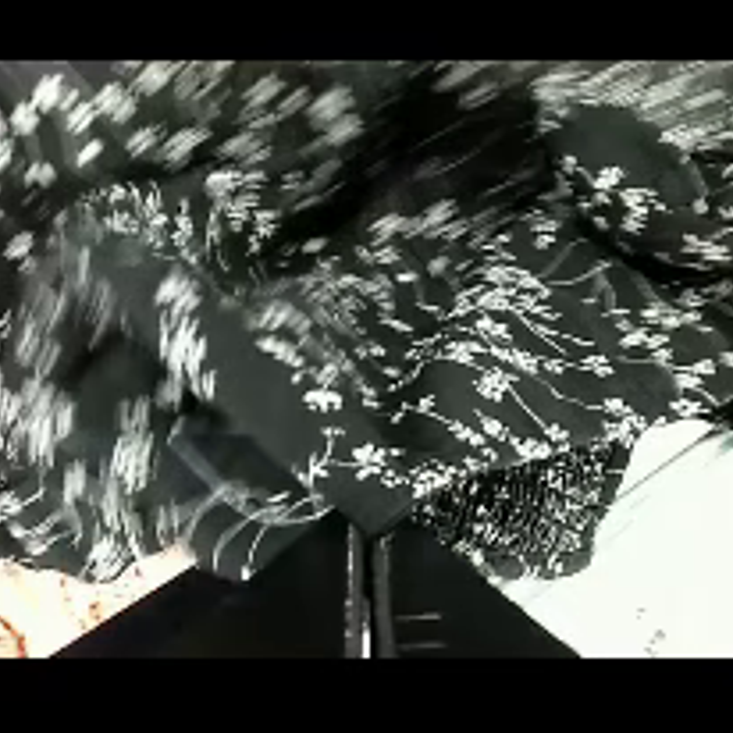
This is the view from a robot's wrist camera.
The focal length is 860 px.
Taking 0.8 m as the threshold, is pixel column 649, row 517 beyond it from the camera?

no

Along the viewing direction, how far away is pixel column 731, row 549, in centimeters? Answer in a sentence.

Pixel column 731, row 549 sits 52.1 cm from the camera.

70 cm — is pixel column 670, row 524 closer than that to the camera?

yes

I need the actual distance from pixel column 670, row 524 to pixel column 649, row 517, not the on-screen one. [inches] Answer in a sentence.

The vector from pixel column 670, row 524 to pixel column 649, row 517 has a length of 0.6 in.

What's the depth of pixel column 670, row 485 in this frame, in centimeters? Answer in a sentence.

The estimated depth of pixel column 670, row 485 from the camera is 49.2 cm.

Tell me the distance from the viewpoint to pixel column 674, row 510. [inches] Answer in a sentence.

Pixel column 674, row 510 has a depth from the camera of 19.6 in.

